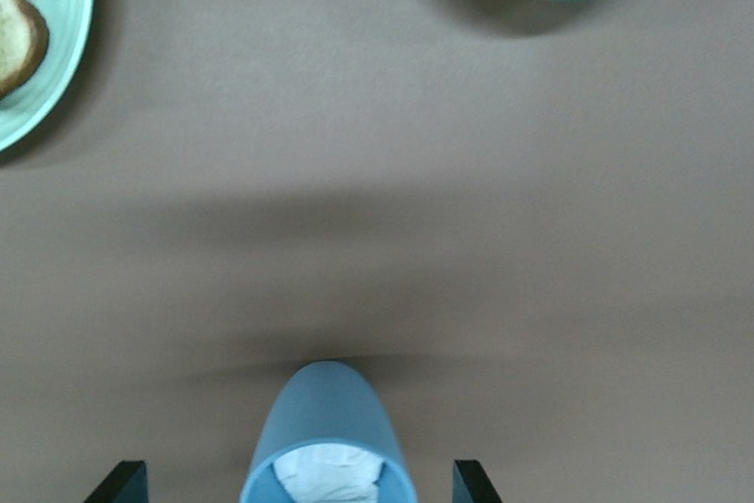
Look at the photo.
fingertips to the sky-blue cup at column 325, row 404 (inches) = 3.6
